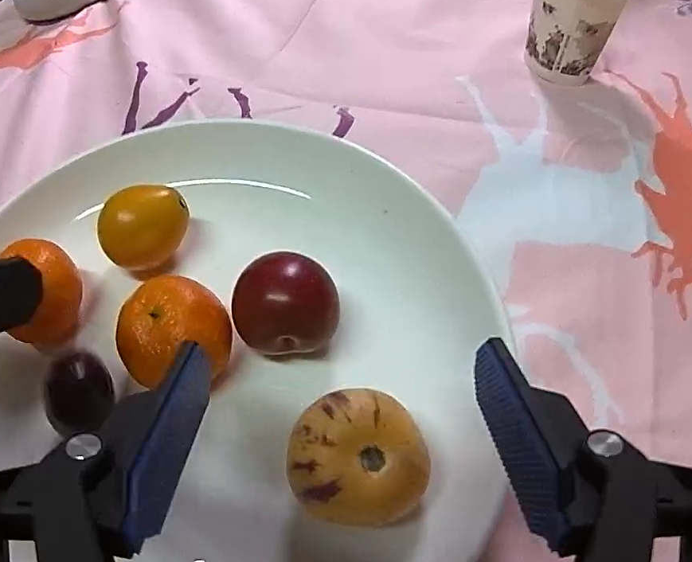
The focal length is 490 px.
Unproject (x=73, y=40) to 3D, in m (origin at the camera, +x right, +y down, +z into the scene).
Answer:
(-0.256, -0.216, 0.365)

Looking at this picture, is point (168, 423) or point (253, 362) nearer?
point (168, 423)

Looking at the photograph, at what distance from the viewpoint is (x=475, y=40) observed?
334 millimetres

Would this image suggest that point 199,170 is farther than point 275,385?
Yes

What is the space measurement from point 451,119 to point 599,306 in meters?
0.145

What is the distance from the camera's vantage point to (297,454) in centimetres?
14.4

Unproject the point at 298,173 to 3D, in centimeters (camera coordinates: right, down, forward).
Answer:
(-2.3, -5.1, 22.9)

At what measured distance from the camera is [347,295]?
20.8cm

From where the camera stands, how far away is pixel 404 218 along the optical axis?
0.677 feet

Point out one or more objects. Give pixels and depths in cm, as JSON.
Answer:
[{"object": "paper cup", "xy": [576, 18], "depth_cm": 25.7}, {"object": "dark plum", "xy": [80, 390], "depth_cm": 15.3}, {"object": "speckled yellow melon", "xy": [358, 456], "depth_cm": 14.2}, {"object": "white plate", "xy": [353, 181], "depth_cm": 22.0}]

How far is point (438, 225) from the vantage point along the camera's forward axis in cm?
19.7

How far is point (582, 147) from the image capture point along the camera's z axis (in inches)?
10.24

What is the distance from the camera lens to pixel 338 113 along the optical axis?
0.288 metres

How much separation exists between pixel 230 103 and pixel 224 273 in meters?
0.137

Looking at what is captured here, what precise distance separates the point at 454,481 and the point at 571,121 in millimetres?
232

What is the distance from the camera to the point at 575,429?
8.5 centimetres

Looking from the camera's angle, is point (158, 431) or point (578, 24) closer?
point (158, 431)

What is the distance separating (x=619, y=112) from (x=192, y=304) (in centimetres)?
28.6
